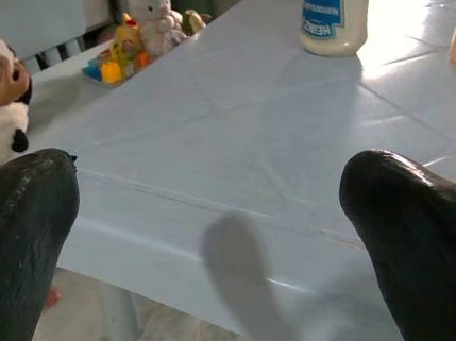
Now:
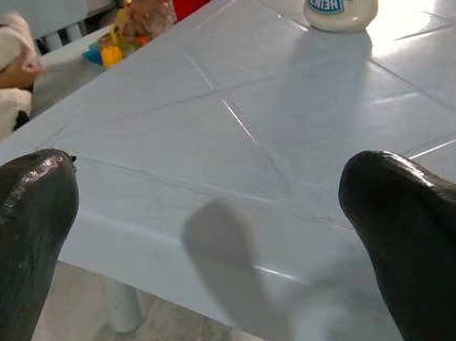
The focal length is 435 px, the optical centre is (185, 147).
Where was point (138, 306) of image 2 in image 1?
[135, 319]
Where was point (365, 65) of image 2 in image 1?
[355, 88]
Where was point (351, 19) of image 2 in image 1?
[342, 45]
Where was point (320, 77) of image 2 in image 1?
[314, 99]
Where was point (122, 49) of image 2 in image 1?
[121, 65]
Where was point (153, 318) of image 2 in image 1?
[150, 331]
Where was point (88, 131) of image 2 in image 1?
[98, 149]
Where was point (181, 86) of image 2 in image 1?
[183, 107]
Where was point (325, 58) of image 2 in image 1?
[319, 82]
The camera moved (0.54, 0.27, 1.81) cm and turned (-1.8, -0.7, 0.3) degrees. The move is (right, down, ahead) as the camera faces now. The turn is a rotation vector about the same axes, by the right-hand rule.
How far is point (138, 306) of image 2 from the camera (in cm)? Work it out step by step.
Same point in image 1: (135, 319)
Lens distortion: small
With the camera's turn undone = (135, 319) rotated by (1.8, 0.7, -0.3) degrees = (142, 303)
Disparity in x = 142 − 138 = 4 px, too small to triangulate
Depth ≈ 95.1 cm
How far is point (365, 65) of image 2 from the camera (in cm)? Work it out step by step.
Same point in image 1: (355, 88)
Lens distortion: small
With the camera's turn undone = (355, 88) rotated by (1.8, 0.7, -0.3) degrees = (362, 73)
Disparity in y = 73 − 65 = 8 px, too small to triangulate
Depth ≈ 30.2 cm
